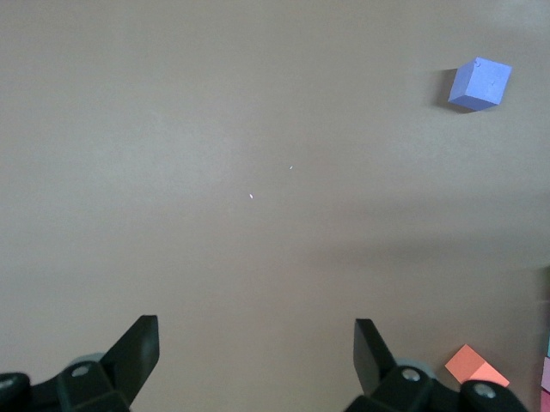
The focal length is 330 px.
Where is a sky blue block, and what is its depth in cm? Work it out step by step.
Location: (482, 79)
Endpoints: (455, 76), (503, 92)
Size in pixels = √((503 - 455)² + (92 - 76)²) = 51 px
True size ≈ 8.2 cm
Depth = focal length · true size / size in pixels = 330 · 8.2 / 51 = 53.1 cm
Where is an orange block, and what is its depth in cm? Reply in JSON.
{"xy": [467, 365], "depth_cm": 61.2}
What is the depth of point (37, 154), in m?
0.605
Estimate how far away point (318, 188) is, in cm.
61.0
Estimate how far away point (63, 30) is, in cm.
58.3
